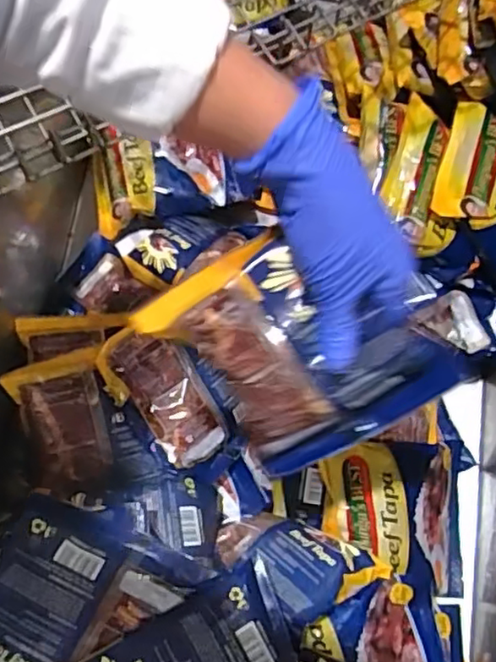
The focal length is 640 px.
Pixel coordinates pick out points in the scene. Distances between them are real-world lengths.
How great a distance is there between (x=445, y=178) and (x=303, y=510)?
323mm

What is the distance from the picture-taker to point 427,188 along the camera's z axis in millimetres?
574

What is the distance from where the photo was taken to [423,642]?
52.0 cm

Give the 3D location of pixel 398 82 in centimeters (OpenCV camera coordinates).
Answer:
(14.9, -24.3, 64.6)

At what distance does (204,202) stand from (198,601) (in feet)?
1.366

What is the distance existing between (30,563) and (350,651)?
10.26 inches

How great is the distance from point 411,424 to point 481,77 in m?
0.322

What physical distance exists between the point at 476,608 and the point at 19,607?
0.418 metres

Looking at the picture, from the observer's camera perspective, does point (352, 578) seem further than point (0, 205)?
No

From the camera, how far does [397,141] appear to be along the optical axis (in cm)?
59.3

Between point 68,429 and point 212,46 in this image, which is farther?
point 68,429

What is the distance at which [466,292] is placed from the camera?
2.000 feet

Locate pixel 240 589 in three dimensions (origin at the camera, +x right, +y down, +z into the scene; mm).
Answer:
(-5, 179, 428)

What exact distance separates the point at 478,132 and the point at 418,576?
0.408 meters

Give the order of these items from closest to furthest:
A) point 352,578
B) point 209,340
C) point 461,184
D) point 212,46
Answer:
1. point 212,46
2. point 209,340
3. point 352,578
4. point 461,184

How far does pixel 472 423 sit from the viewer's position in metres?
0.653

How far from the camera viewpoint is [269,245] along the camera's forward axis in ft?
1.204

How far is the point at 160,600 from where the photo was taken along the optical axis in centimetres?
41.5

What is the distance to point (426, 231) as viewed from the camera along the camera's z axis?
567mm

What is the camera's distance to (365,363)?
0.372 meters

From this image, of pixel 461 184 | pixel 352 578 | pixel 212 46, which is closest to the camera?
pixel 212 46

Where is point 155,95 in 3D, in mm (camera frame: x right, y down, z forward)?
(-41, -104, 292)

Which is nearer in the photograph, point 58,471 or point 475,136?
point 58,471
